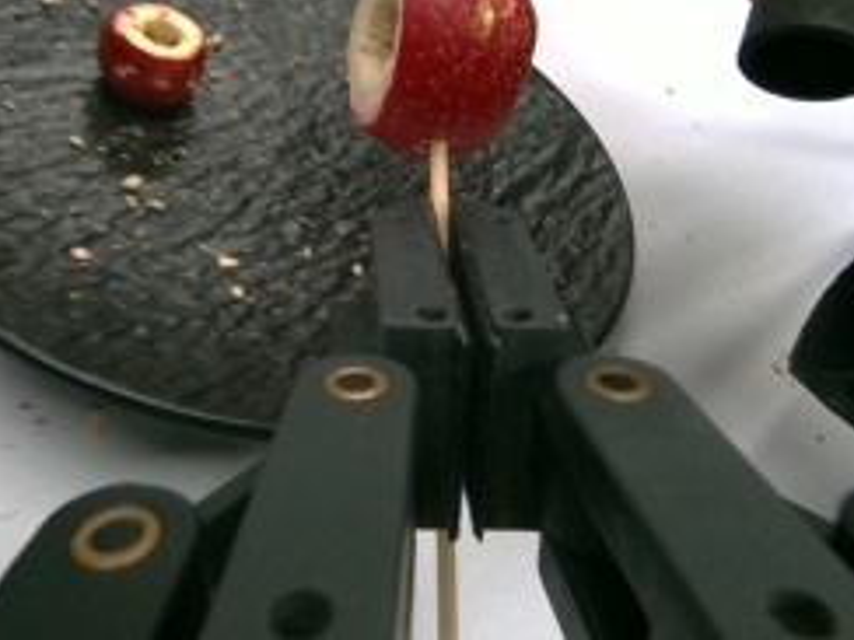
Sorting detections by x ascending, would the black plate seen at (1, 145) come before or after an object sitting exactly at the image centre?
(a) before
(b) after
a
Suppose a sheet of paper hides the photo's right half. Would most of the red cored fruit seen at (148, 40) be hidden?
(a) yes
(b) no
b
Right or left: which direction should I push the red cored fruit seen at (148, 40) to close its gap with the photo's centre line?
(a) left
(b) right
b
